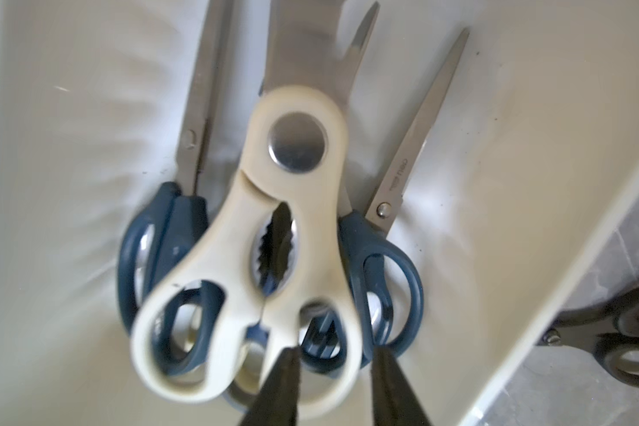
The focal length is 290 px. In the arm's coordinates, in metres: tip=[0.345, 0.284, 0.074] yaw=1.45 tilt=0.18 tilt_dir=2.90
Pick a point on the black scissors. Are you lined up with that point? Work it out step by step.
Black scissors: pixel (622, 326)
Where the gripper would land: (328, 320)
Offset right in the picture ≈ 0.173 m
Offset up in the picture ≈ -0.038 m
Picture right, in the arm's axes = (cos(yaw), sin(yaw)) = (cos(1.45), sin(1.45)) = (0.121, 0.993)
Picture up, in the arm's axes = (-sin(yaw), cos(yaw)) = (-0.993, 0.121)
Move = offset right × picture right + offset up × picture up = 0.173 × (0.121, 0.993) + (-0.038) × (-0.993, 0.121) = (0.059, 0.167) m
New position = tip + move = (0.345, 0.284) + (0.059, 0.167) = (0.404, 0.451) m
Distance to move = √(0.059² + 0.167²) = 0.177 m
Lined up (within 0.02 m)? 0.177 ≥ 0.02, so no
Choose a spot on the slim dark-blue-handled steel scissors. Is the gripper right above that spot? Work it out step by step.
Slim dark-blue-handled steel scissors: pixel (168, 227)
Where the gripper would land: (328, 320)
Offset right in the picture ≈ -0.064 m
Offset up in the picture ≈ 0.031 m
Picture right, in the arm's axes = (cos(yaw), sin(yaw)) = (cos(1.45), sin(1.45)) = (0.121, 0.993)
Picture up, in the arm's axes = (-sin(yaw), cos(yaw)) = (-0.993, 0.121)
Move = offset right × picture right + offset up × picture up = -0.064 × (0.121, 0.993) + 0.031 × (-0.993, 0.121) = (-0.039, -0.060) m
New position = tip + move = (0.345, 0.284) + (-0.039, -0.060) = (0.306, 0.224) m
Distance to move = √((-0.039)² + (-0.060)²) = 0.072 m
Lined up (within 0.02 m)? 0.072 ≥ 0.02, so no
